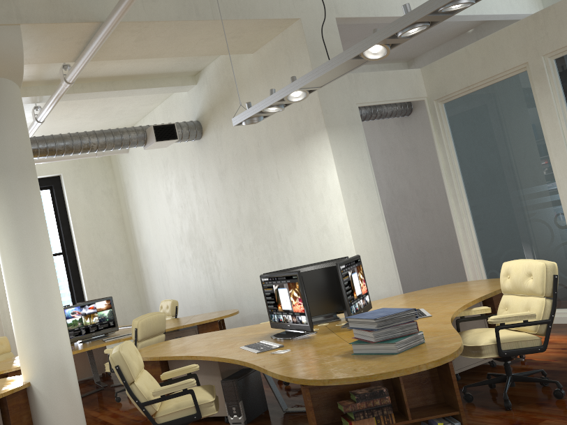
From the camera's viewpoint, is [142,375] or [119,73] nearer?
[142,375]

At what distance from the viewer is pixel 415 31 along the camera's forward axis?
4958 mm

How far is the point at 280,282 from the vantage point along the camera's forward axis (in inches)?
215

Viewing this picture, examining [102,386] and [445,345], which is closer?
[445,345]

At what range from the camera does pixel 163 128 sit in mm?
9300

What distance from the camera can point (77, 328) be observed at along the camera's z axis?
8336mm

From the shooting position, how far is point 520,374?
17.3ft

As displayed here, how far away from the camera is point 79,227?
12561mm

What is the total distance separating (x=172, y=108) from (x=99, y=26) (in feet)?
14.3

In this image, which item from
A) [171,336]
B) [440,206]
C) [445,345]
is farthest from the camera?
[440,206]

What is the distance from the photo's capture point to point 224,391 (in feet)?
18.6

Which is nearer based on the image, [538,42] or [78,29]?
[78,29]

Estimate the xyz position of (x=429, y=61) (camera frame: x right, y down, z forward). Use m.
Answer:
(2.62, -2.77, 12.21)

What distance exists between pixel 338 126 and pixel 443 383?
4.28 m

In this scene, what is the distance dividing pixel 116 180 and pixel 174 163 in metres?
2.90

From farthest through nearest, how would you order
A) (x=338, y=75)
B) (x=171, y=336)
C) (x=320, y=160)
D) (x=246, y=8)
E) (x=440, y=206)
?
(x=440, y=206) → (x=171, y=336) → (x=320, y=160) → (x=246, y=8) → (x=338, y=75)

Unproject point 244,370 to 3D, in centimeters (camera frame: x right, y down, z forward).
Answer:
(-38, 153, 602)

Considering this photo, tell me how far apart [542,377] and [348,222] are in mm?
2791

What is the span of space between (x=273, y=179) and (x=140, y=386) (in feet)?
14.8

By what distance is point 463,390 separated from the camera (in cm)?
526

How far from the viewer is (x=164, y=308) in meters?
10.1

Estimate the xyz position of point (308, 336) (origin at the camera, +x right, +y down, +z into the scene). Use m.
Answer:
(0.19, 1.03, 5.23)

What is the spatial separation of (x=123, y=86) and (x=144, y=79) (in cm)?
37
